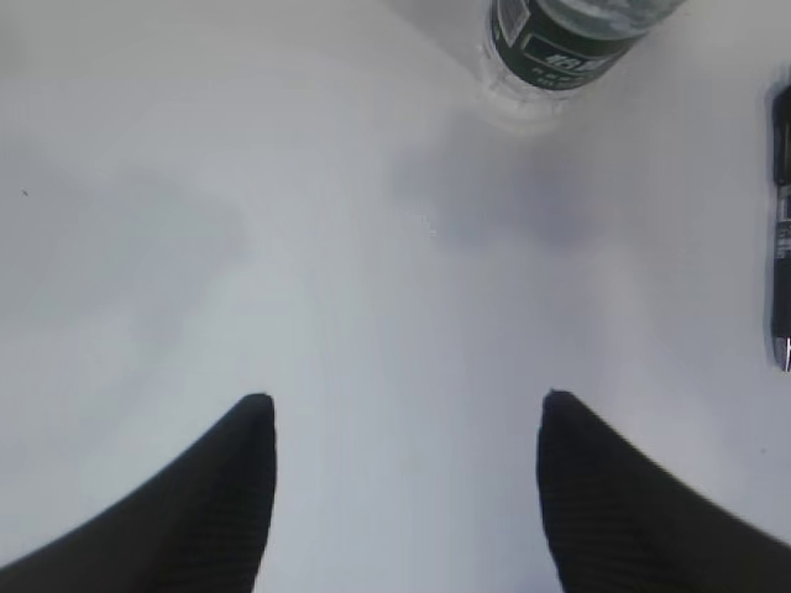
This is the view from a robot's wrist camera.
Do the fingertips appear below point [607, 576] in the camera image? No
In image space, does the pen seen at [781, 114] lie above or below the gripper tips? Above
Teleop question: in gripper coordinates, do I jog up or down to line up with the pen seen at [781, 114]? Up
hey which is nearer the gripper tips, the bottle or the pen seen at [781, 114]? The bottle
